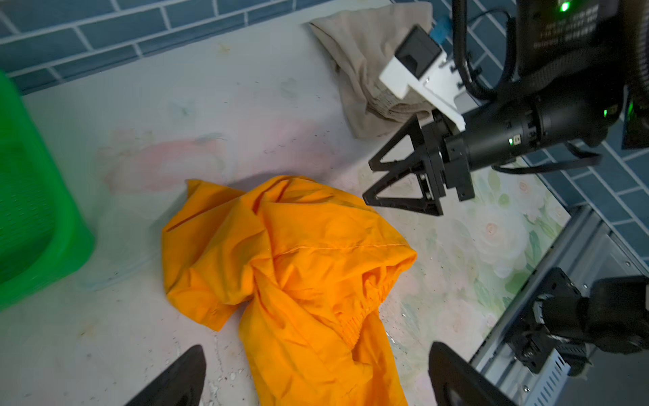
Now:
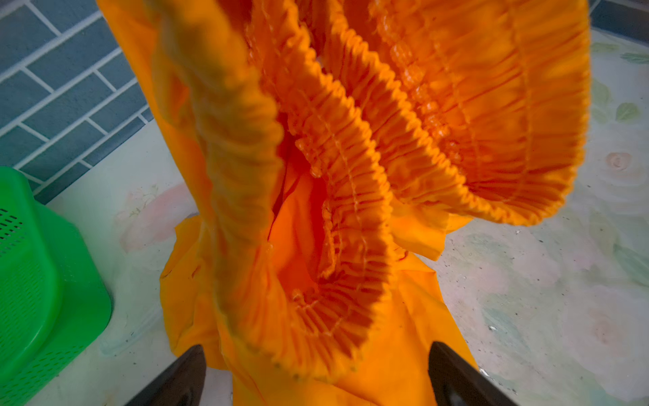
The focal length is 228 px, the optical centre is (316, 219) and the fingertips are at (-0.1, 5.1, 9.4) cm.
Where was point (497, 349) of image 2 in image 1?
[403, 328]
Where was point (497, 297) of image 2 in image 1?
[410, 296]
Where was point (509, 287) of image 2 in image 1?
[419, 291]
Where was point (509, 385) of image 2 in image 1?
[404, 349]
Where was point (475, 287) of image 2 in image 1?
[400, 288]
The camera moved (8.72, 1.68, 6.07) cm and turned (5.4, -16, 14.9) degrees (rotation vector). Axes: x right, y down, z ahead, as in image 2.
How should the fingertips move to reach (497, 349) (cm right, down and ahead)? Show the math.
Match in image 1: (403, 328)
Lens distortion: small, but non-square pixels can throw off triangulation
Depth ≈ 23.3 cm
Right of the camera ≈ 18.6 cm
Down from the camera ≈ 12.3 cm
From the fingertips = (right, down, depth) - fingertips = (18.6, 12.3, 23.3) - (-0.1, 5.1, 9.4) = (18.7, 7.2, 13.9) cm
Would the fingertips close on that exact spot? no
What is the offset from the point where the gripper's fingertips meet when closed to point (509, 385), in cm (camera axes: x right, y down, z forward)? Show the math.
Match in image 1: (404, 349)
Lens distortion: small, but non-square pixels can throw off triangulation
Depth ≈ 22.1 cm
Right of the camera ≈ 18.9 cm
Down from the camera ≈ 15.0 cm
From the fingertips = (right, down, depth) - fingertips = (18.9, 15.0, 22.1) - (-0.1, 5.1, 9.4) = (19.0, 9.9, 12.7) cm
Would the fingertips close on that exact spot? no
